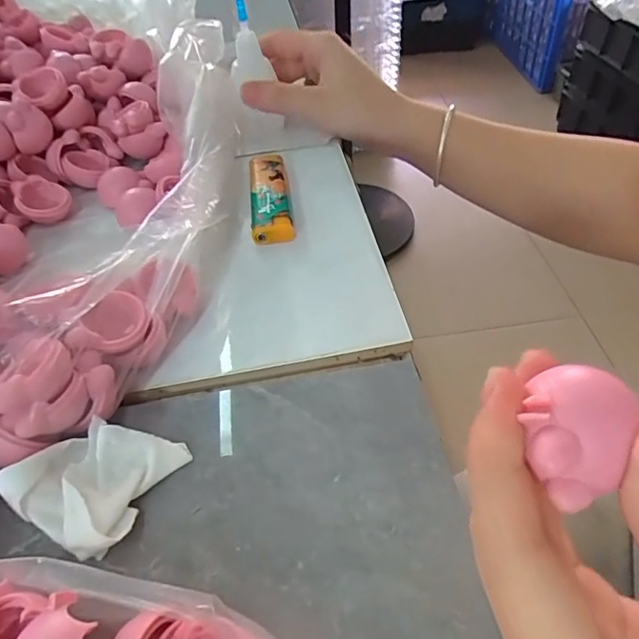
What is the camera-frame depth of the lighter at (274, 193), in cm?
31.1
